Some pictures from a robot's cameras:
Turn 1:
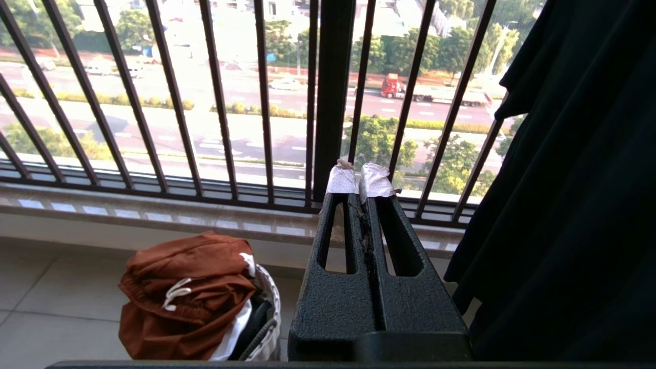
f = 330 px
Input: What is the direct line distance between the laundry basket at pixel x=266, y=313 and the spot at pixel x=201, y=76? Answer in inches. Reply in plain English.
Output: approx 24.8 inches
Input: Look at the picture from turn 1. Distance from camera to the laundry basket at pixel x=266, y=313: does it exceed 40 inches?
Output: Nope
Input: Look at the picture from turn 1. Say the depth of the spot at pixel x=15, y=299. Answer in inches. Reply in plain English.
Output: 46.1 inches, roughly.
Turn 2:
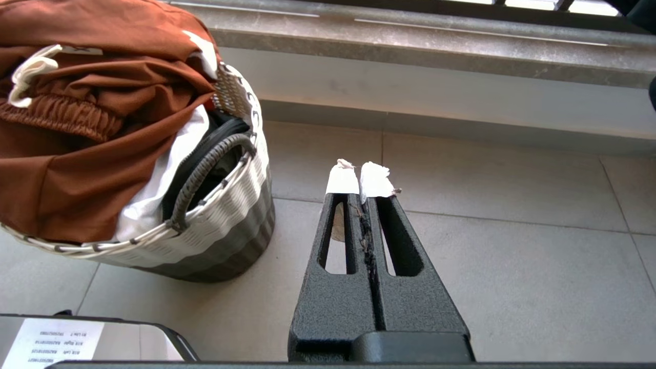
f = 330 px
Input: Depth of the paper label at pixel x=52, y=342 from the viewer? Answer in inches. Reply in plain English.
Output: It's 16.4 inches away.
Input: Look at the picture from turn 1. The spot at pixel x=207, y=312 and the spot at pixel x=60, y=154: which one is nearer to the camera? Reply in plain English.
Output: Closer: the spot at pixel x=207, y=312
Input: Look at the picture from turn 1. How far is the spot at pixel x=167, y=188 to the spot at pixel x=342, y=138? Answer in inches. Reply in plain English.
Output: approx 25.2 inches
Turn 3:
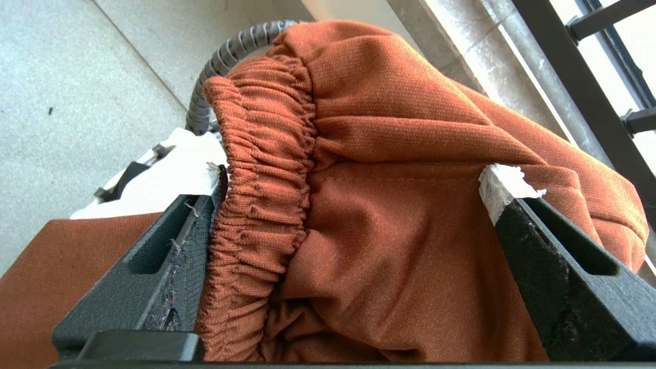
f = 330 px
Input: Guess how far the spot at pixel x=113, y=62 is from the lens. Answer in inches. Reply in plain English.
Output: Depth: 18.7 inches.
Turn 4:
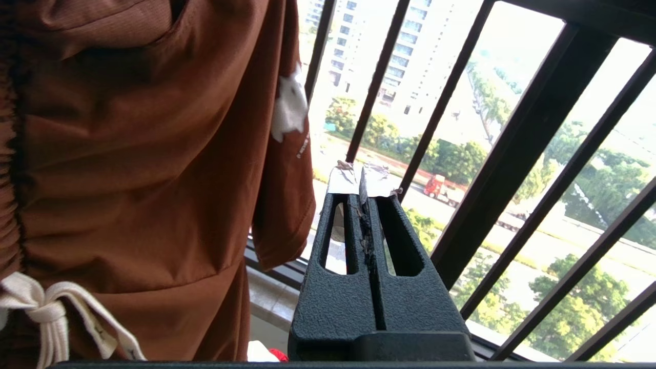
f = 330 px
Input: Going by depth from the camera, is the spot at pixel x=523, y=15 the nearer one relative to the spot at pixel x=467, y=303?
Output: Yep
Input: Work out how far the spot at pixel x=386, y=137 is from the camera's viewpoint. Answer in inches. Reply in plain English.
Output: The camera is 26.5 inches from the spot at pixel x=386, y=137.
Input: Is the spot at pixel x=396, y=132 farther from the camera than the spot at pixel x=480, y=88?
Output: Yep
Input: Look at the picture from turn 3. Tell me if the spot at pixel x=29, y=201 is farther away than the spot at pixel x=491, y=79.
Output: Yep
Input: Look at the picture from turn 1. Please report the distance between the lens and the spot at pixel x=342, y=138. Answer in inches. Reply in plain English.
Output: The depth is 38.5 inches.
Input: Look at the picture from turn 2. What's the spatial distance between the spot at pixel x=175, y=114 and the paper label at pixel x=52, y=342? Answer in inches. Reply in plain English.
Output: About 12.9 inches apart.
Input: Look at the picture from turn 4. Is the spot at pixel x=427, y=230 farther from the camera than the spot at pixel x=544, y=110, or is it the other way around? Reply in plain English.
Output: Farther: the spot at pixel x=427, y=230
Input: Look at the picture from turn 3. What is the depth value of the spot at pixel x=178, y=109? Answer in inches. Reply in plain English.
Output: Roughly 19.7 inches from the viewpoint.
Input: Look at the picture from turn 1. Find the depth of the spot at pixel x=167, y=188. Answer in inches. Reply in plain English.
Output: The depth is 45.1 inches.
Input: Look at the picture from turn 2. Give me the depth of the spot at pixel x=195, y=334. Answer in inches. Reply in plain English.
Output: Roughly 26.4 inches.
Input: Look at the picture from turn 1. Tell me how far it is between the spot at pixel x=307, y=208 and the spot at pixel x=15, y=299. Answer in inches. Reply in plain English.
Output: I get 43.1 inches.
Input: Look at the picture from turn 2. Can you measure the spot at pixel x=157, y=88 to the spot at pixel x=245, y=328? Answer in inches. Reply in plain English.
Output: I'd say 19.6 inches.
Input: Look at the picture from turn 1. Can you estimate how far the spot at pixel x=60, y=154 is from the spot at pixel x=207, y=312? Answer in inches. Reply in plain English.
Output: About 34.8 inches apart.
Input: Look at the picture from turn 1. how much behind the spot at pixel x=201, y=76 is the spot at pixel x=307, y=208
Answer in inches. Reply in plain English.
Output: It's 10.8 inches farther away.
